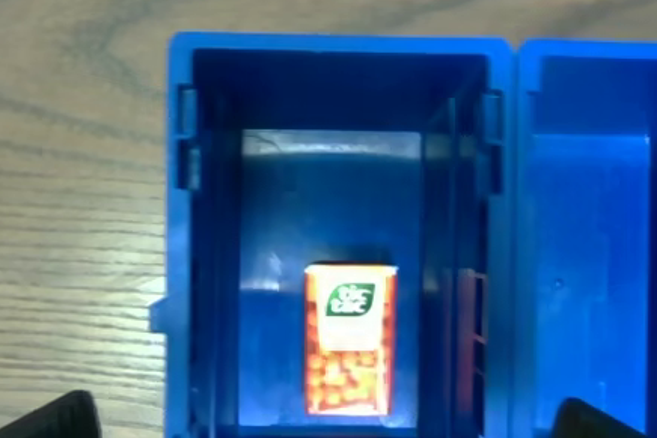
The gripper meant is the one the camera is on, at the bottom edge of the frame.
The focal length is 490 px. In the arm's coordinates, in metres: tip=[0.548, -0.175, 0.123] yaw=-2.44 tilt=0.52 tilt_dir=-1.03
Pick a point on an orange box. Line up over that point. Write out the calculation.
Orange box: pixel (350, 289)
Spot straight below the gripper: (309, 353)
Gap right in the image ≈ 0.014 m
Gap up in the image ≈ 0.023 m
Image right, in the arm's axes = (cos(yaw), sin(yaw)) = (cos(-2.44), sin(-2.44)) = (-0.764, -0.645)
Image up, in the arm's axes = (-sin(yaw), cos(yaw)) = (0.645, -0.764)
Move = gap right * image right + gap up * image up = 0.014 * (-0.764, -0.645) + 0.023 * (0.645, -0.764) = (0.004, -0.027) m
Target = tip + move = (0.548, -0.175) + (0.004, -0.027) = (0.552, -0.202) m
Length of the move = sqrt(0.004^2 + (-0.027)^2) = 0.027 m
Already lined up (within 0.02 m)? 0.027 >= 0.02, so no
